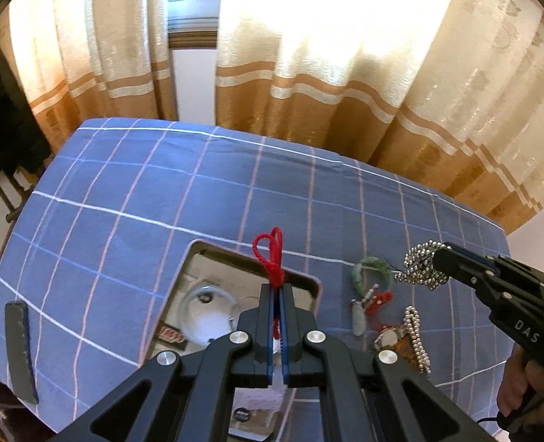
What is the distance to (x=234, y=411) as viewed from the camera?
0.626 feet

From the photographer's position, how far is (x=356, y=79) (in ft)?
1.98

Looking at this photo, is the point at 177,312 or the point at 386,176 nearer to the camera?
the point at 177,312

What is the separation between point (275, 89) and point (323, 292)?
52.7 centimetres

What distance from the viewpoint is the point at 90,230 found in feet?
0.87

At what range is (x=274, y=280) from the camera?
11.8cm

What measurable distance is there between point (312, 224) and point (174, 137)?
0.28 meters

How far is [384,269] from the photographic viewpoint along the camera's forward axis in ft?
0.99

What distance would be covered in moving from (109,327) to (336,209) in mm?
358

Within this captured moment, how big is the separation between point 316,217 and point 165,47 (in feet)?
2.24

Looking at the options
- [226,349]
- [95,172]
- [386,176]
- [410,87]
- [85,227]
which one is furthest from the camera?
[410,87]

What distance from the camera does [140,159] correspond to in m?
0.34

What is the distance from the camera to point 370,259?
12.01 inches

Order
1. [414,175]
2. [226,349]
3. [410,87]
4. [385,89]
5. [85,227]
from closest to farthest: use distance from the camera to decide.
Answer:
1. [226,349]
2. [85,227]
3. [410,87]
4. [385,89]
5. [414,175]

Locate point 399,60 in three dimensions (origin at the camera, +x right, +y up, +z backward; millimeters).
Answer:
(348, 446, -456)

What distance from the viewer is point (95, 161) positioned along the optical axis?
1.076ft

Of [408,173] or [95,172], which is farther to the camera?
[408,173]

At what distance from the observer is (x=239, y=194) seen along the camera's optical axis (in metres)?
0.34

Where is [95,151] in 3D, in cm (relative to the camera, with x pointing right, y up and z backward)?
(-33.9, 13.8, -34.0)

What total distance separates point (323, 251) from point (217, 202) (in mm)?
162

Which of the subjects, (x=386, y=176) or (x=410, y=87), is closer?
(x=386, y=176)

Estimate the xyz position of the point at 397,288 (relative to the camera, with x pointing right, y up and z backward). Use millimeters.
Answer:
(186, -98, -299)

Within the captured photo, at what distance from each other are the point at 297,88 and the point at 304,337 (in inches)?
26.29
